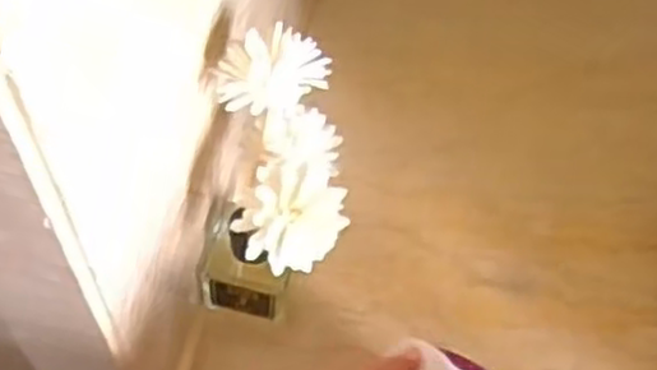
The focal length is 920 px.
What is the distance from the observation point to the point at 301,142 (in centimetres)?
37.1

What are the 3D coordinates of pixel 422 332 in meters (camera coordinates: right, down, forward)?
(0.046, 0.072, 0.456)

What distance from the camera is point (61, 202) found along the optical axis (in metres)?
0.24

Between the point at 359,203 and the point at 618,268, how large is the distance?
5.26 inches

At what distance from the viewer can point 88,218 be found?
26.3cm

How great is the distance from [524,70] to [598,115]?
4.9cm

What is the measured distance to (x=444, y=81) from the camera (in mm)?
528

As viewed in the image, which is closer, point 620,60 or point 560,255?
point 560,255

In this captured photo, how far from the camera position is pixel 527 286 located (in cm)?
46.8

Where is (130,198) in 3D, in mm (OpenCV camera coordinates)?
(-64, 4, 296)

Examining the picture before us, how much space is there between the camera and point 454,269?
18.59 inches

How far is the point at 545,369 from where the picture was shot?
0.45m

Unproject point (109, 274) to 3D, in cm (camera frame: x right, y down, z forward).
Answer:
(-7.0, 2.9, 29.3)

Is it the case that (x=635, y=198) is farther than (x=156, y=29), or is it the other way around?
(x=635, y=198)

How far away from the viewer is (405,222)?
0.48 m

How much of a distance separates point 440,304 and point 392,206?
0.06 metres

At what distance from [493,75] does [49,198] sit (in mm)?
345

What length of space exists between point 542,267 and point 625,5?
0.592 ft

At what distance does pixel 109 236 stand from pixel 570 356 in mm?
256

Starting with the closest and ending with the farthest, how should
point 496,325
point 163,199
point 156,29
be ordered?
point 156,29, point 163,199, point 496,325

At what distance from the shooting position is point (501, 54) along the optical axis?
1.767 ft

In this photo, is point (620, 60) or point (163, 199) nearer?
point (163, 199)

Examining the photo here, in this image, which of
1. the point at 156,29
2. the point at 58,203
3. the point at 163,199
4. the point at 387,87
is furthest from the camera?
the point at 387,87
